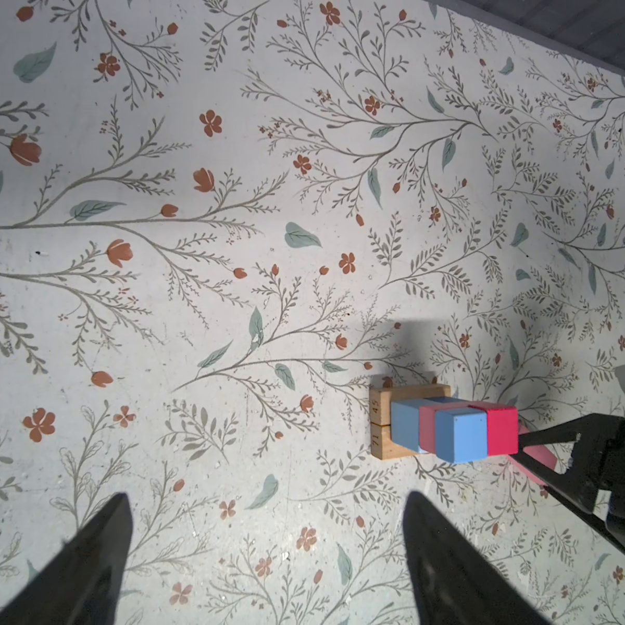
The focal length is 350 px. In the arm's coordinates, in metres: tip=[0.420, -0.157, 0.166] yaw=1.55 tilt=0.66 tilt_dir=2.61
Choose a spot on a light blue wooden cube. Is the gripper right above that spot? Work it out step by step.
Light blue wooden cube: pixel (462, 424)
Going straight down, the gripper lands at: (182, 417)
Error right in the image ≈ 0.165 m
Error up in the image ≈ -0.004 m
Image right, in the arm's axes = (cos(yaw), sin(yaw)) = (cos(1.55), sin(1.55)) = (0.021, 1.000)
Image up, in the arm's axes = (-sin(yaw), cos(yaw)) = (-1.000, 0.021)
Move = error right × image right + error up × image up = 0.165 × (0.021, 1.000) + (-0.004) × (-1.000, 0.021) = (0.007, 0.165) m
Goal = tip + move = (0.420, -0.157) + (0.007, 0.165) = (0.427, 0.008) m
Length of the move = √(0.007² + 0.165²) = 0.165 m
Lined up (within 0.02 m)? 0.165 ≥ 0.02, so no
